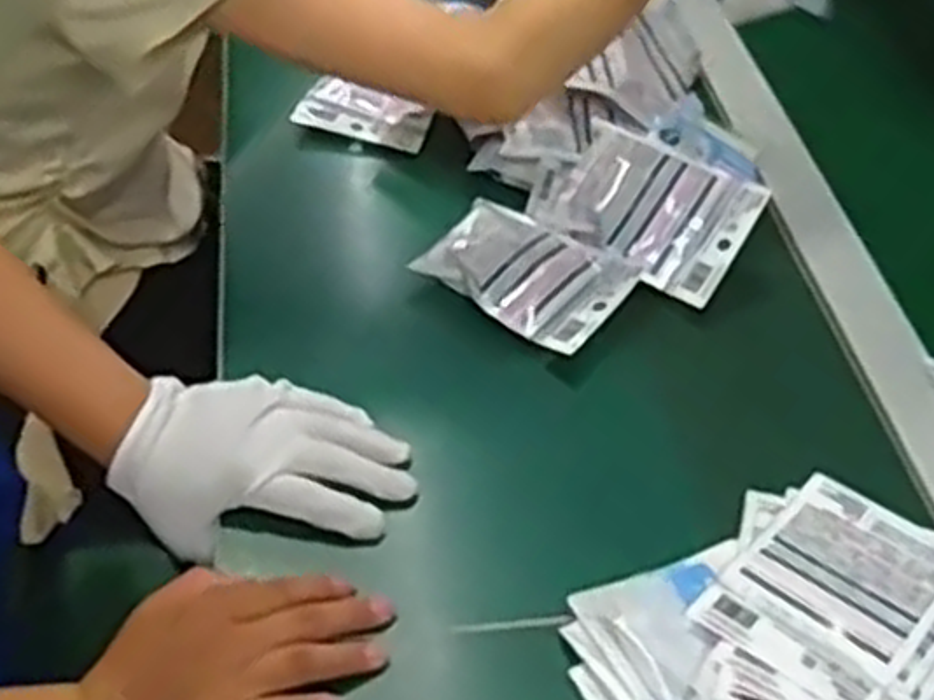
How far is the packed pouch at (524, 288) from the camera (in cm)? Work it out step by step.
Edges: (447, 232), (606, 321)
True span ≈ 12.0 cm
Apparent span = √((606 - 447)² + (321 - 232)²) = 182 px
Focal length ≈ 1230 px
Depth = focal length · true span / apparent span = 1230 · 12.0 / 182 = 81.1 cm
